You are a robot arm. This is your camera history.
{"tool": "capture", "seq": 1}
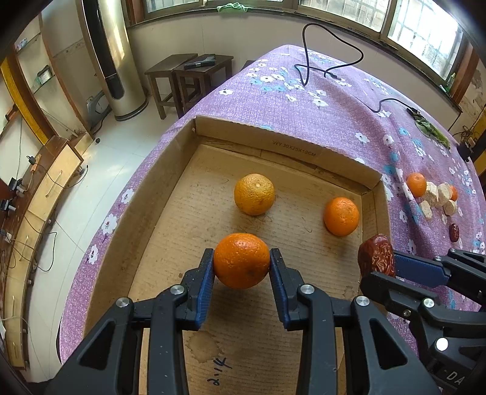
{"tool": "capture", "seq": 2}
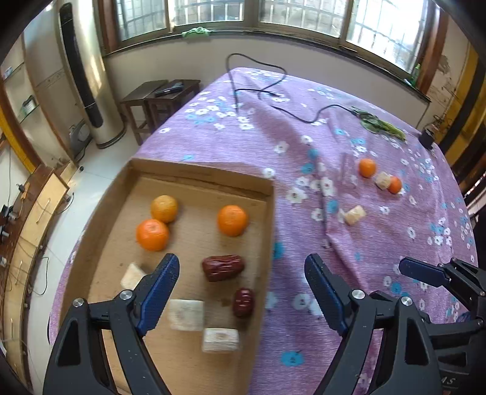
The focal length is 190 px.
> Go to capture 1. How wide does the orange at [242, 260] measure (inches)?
1.3 inches.
